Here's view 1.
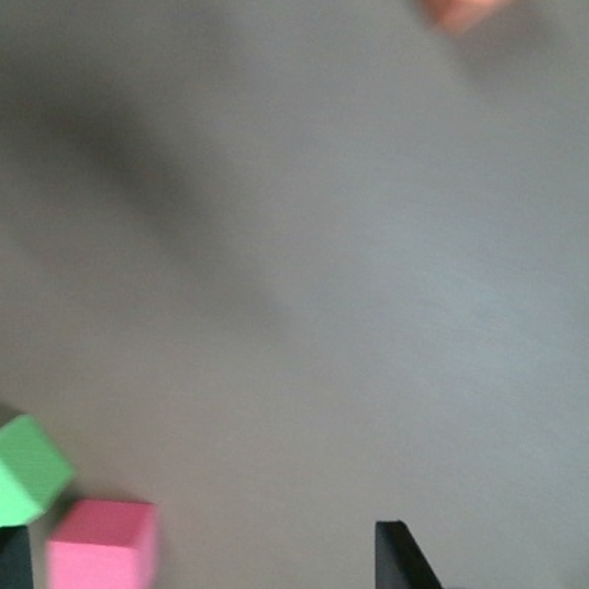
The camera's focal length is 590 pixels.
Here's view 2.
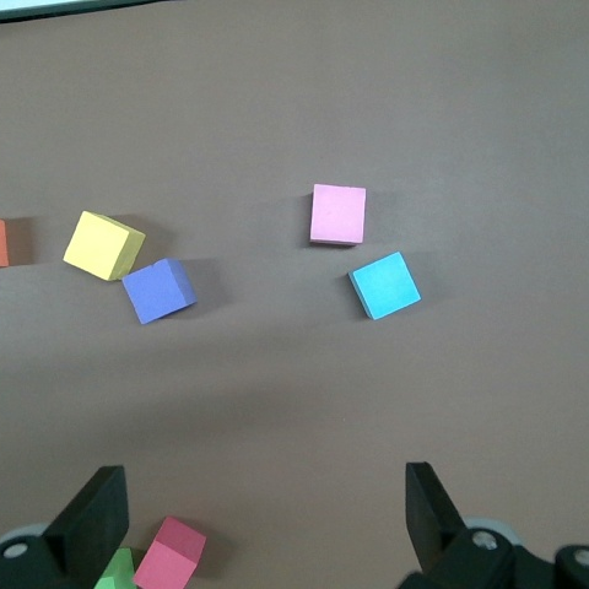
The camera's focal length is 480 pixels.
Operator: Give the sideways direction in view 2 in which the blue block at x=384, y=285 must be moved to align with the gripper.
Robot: Left
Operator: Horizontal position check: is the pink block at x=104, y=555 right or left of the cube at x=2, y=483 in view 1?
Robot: Right
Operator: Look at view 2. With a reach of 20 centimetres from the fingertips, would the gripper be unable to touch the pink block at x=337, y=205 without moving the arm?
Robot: Yes
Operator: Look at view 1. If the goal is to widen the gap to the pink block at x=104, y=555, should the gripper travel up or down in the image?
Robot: Up
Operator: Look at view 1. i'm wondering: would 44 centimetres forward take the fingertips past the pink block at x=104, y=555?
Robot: Yes
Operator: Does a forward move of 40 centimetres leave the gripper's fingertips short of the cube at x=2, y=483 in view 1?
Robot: No
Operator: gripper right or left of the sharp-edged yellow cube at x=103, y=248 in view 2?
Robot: Right
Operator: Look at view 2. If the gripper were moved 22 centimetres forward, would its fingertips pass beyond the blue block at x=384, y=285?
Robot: No
